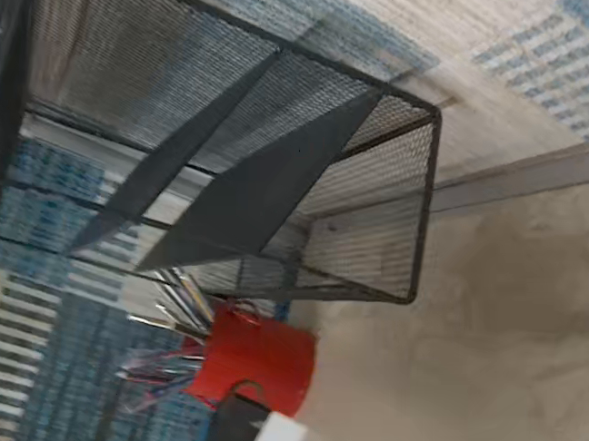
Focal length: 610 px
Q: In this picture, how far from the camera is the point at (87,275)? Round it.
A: 69 cm or so.
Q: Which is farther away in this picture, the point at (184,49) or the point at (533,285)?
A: That's the point at (184,49).
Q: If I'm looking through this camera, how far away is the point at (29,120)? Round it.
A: About 65 cm.
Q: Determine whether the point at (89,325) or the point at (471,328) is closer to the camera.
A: The nearer one is the point at (471,328).
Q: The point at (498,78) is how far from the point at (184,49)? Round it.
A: The distance is about 23 cm.
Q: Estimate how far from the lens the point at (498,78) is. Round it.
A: The point at (498,78) sits about 38 cm away.
